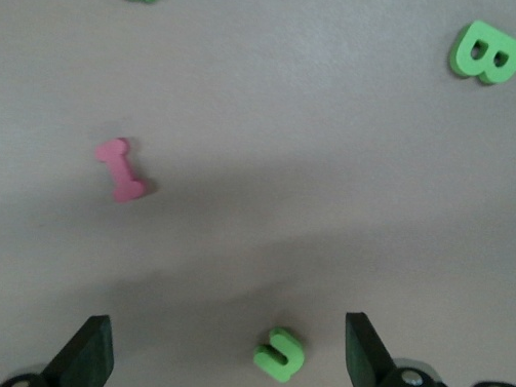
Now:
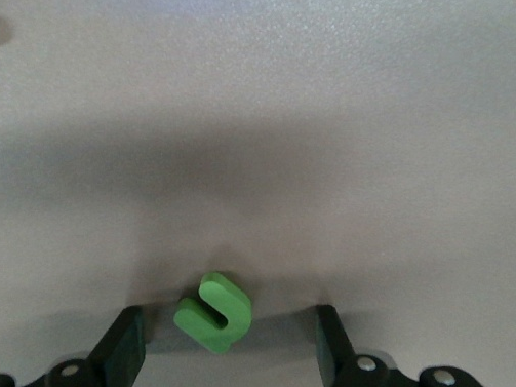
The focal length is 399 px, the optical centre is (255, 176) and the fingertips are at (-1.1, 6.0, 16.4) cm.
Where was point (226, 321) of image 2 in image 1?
[287, 359]
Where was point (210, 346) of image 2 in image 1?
[277, 377]
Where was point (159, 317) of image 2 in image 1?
[242, 359]
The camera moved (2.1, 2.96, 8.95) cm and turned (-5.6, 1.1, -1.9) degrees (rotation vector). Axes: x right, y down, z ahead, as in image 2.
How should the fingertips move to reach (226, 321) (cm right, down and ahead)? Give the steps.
Same point in image 1: (287, 359)
Lens distortion: small
With the camera's turn undone = (287, 359) rotated by (5.6, -1.1, 1.9) degrees = (273, 314)
Parallax in x = 273 − 226 = 47 px
Pixels from centre = 273 − 255 = 18 px
Depth = (focal length × move right − pixels from centre × move ahead) / parallax = (399 × 2.1 − 18 × 8.95) / 47 = (837.9 − 161.1) / 47 = 676.8 / 47 = 14.4 cm
Right of the camera = (x − centre x) × depth / focal length = (226 − 255) × 14.4 / 399 = -1.0 cm
Down from the camera = (y − centre y) × depth / focal length = (321 − 176) × 14.4 / 399 = 5.2 cm
Offset = (right, down, depth) − fingertips = (-1.0, 5.2, 14.4) − (-1.1, 6.0, 16.4) = (0.1, -0.8, -2.0) cm
Would the fingertips close on that exact spot? yes
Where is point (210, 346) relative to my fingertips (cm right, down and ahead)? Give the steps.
Same point in image 1: (277, 377)
Lens distortion: small
With the camera's turn undone = (277, 377) rotated by (5.6, -1.1, 1.9) degrees = (263, 331)
Parallax in x = 263 − 210 = 53 px
Pixels from centre = 263 − 255 = 8 px
Depth = (focal length × move right − pixels from centre × move ahead) / parallax = (399 × 2.1 − 8 × 8.95) / 53 = (837.9 − 71.6) / 53 = 766.3 / 53 = 14.5 cm
Right of the camera = (x − centre x) × depth / focal length = (210 − 255) × 14.5 / 399 = -1.6 cm
Down from the camera = (y − centre y) × depth / focal length = (346 − 176) × 14.5 / 399 = 6.2 cm
Offset = (right, down, depth) − fingertips = (-1.6, 6.2, 14.5) − (-1.1, 6.0, 16.4) = (-0.5, 0.2, -1.9) cm
Would the fingertips close on that exact spot? yes
